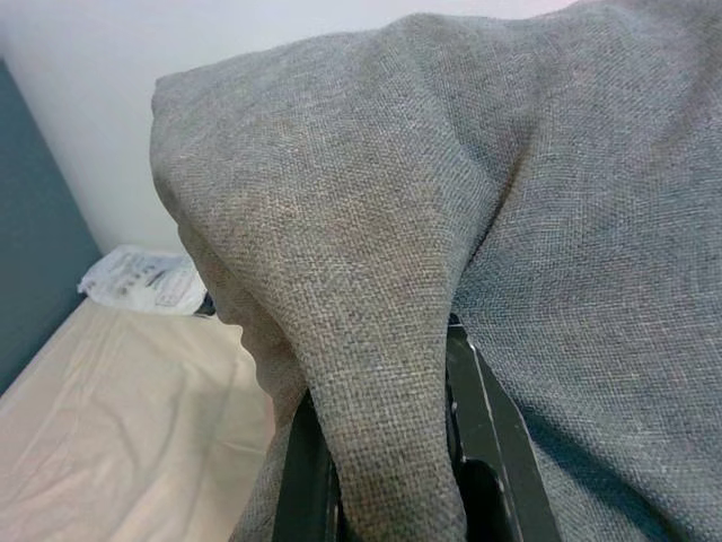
So how far away from us is pixel column 283, row 250 in this picture in centimetres? Just the number.
7.9
So how far away from us is pixel column 299, row 194 in this picture in centimetres? Just the number.
8.8
So how far away from us is pixel column 196, row 303 in this picture in centimetres? Just the number.
80.8
So how far away from us is pixel column 660, row 36 in this picture in centimetres? Just the number.
11.8
So how far away from us is pixel column 617, row 22 in this picture in centimetres? Just the number.
11.8
So how far away from us is pixel column 521, row 512 in this picture in centimetres? Just the number.
5.6
